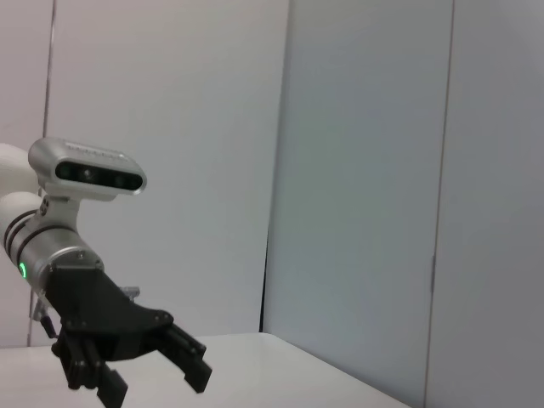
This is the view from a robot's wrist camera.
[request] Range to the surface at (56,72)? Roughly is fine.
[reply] 78 cm
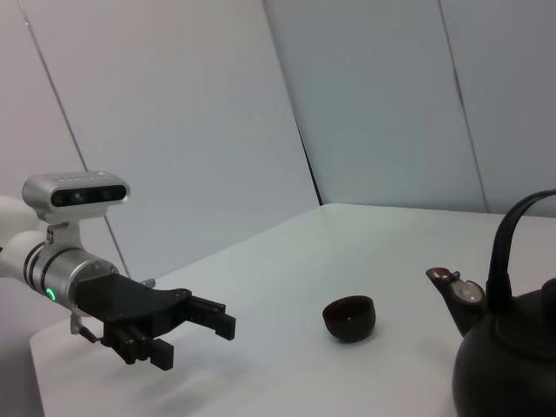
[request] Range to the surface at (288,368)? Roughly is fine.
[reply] 49 cm
